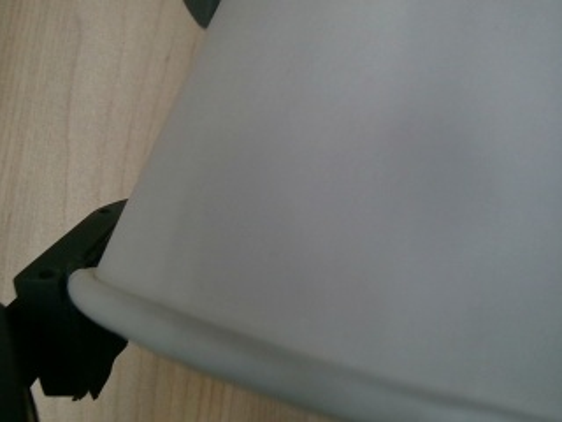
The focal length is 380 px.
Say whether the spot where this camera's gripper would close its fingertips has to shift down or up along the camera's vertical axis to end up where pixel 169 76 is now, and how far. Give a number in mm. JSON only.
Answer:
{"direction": "up", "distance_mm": 60}

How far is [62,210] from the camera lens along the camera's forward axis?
0.135 meters

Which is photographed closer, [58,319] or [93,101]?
[58,319]

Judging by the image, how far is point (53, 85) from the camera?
0.137m

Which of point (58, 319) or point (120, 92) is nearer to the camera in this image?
point (58, 319)

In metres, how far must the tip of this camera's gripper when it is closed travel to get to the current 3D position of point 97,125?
0.089

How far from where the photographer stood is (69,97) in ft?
0.452

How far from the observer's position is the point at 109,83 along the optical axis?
0.141m

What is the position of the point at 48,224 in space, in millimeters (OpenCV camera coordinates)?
(-83, 5, 134)

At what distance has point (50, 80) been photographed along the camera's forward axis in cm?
13.7

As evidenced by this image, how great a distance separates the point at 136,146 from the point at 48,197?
36 millimetres

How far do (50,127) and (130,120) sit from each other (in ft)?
0.092

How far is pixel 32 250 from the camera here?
132mm

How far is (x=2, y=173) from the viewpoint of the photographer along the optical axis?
131mm

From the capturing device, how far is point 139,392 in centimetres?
13.8

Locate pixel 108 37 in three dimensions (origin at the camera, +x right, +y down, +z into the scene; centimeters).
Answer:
(-6.5, -6.5, 14.2)

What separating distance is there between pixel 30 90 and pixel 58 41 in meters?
0.021

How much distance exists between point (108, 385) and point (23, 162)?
85 mm

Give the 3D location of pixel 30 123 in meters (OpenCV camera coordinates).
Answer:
(-0.090, -0.031, 0.134)

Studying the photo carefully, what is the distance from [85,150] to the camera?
0.138 meters

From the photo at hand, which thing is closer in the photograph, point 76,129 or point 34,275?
point 34,275

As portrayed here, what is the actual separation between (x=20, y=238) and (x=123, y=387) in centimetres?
6.5

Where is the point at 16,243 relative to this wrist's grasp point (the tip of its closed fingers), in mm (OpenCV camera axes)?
(-100, 4, 18)

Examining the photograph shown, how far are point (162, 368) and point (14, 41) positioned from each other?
130 mm

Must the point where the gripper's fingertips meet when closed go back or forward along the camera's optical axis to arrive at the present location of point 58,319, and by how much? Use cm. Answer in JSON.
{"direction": "back", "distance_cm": 5.3}
